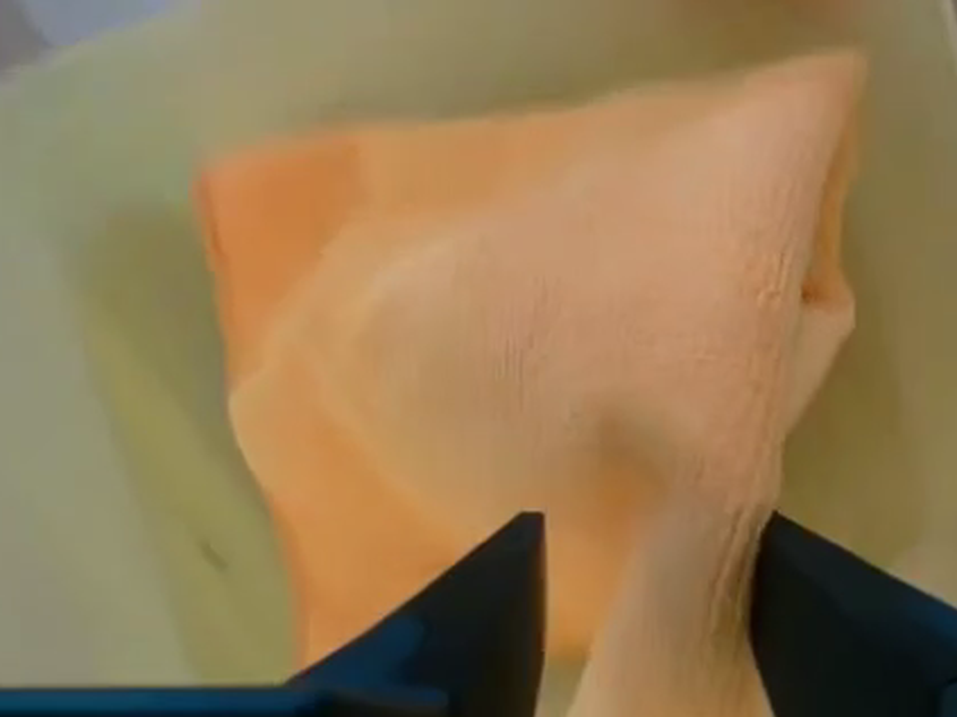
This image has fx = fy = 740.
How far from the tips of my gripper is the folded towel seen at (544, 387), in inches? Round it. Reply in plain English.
From the end effector fingertips to the folded towel seen at (544, 387) it is 2in.

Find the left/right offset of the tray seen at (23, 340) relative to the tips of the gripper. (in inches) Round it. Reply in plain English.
With respect to the gripper tips, the lateral displacement of the tray seen at (23, 340) is 7in to the left.

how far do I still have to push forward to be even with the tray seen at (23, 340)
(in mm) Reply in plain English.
In the gripper's forward direction, the gap from the tips to the tray seen at (23, 340) measures 130mm.

